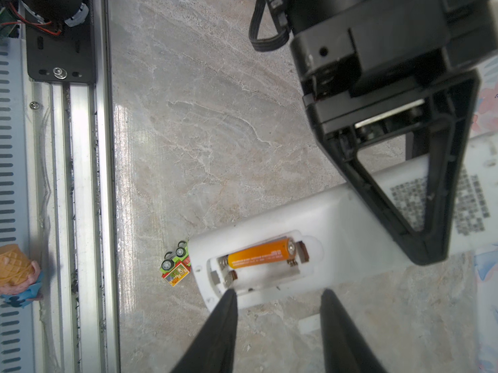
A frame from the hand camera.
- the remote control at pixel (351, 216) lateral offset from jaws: Right: 3.9 centimetres.
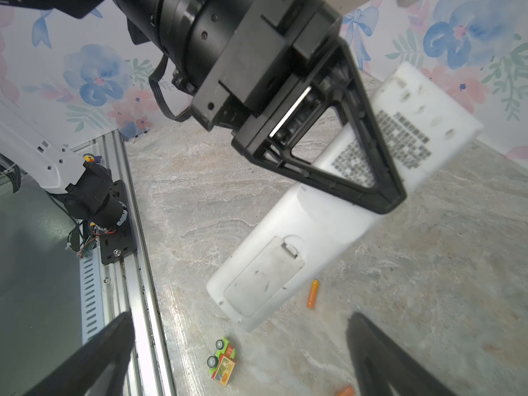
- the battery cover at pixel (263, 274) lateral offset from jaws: Right: 1.6 centimetres.
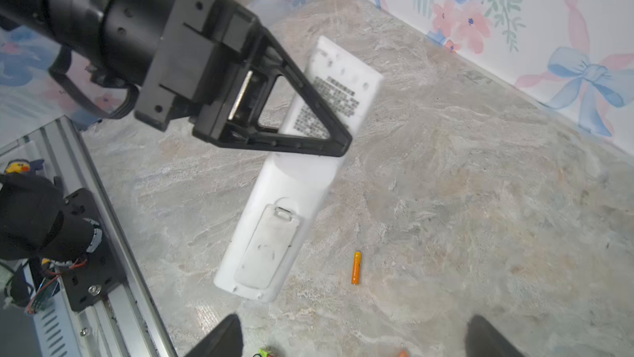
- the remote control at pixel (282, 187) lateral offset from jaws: Left: 4.7 centimetres.
